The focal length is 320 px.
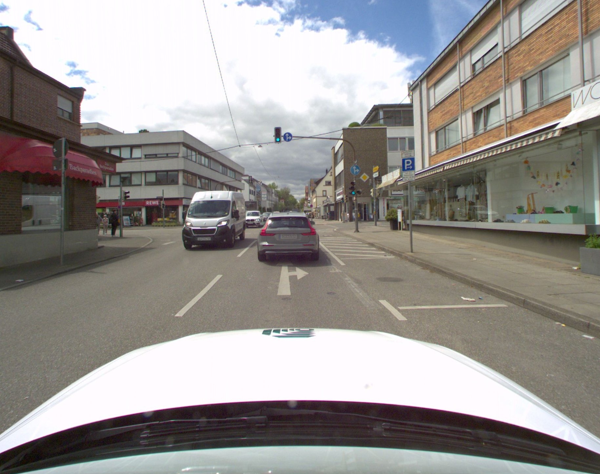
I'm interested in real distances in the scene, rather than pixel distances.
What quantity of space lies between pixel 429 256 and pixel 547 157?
453 cm

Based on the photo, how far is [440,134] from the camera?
19255mm

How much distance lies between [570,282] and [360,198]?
3402cm

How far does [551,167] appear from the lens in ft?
30.8

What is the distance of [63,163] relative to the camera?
28.8ft

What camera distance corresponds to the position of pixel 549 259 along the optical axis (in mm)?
8386

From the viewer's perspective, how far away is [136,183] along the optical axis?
41319mm

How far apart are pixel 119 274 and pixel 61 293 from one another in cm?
187

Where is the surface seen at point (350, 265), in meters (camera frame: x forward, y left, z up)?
(8.89, -1.35, -0.74)

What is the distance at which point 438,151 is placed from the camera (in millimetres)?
19357

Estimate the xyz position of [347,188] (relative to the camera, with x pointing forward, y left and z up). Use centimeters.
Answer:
(3677, -543, 565)

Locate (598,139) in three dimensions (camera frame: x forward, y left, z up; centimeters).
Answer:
(678, -620, 203)

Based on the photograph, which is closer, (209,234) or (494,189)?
(494,189)

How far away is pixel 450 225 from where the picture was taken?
42.5ft

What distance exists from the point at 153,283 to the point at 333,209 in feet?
158

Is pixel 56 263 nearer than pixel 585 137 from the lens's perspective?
No

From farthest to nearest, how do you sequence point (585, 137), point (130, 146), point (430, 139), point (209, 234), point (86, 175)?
1. point (130, 146)
2. point (430, 139)
3. point (209, 234)
4. point (86, 175)
5. point (585, 137)

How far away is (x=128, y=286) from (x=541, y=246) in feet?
33.1

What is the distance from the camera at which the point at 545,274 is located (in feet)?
22.0

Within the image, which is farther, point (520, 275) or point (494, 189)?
point (494, 189)

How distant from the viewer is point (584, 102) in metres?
6.55

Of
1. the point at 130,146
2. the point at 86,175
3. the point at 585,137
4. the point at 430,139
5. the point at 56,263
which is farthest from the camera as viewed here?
the point at 130,146

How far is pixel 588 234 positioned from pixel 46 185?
16751mm
